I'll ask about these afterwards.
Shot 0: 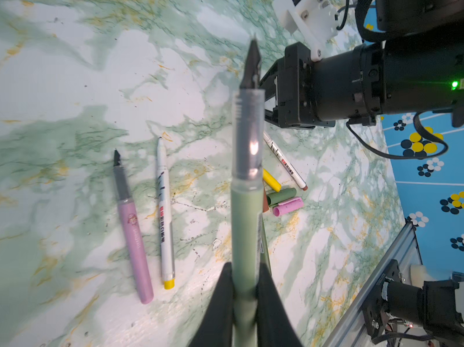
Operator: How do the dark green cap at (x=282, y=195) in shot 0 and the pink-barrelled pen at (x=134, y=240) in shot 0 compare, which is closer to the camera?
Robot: pink-barrelled pen
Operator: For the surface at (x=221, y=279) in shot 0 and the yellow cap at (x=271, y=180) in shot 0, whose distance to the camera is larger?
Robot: yellow cap at (x=271, y=180) in shot 0
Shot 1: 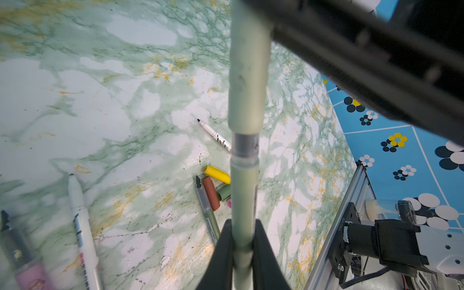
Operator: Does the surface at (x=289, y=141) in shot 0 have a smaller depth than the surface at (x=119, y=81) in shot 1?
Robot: No
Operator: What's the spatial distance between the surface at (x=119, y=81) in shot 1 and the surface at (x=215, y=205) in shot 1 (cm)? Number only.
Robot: 18.0
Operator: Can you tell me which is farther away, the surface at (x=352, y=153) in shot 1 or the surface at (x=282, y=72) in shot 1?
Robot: surface at (x=352, y=153) in shot 1
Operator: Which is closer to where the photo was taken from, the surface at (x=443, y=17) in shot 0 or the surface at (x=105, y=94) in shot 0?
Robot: surface at (x=443, y=17) in shot 0
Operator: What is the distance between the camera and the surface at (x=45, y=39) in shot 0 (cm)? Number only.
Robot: 15.8
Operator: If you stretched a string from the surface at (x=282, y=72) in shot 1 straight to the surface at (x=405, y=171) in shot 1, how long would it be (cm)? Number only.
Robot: 54.3
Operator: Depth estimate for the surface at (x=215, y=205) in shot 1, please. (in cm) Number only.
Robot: 21.4
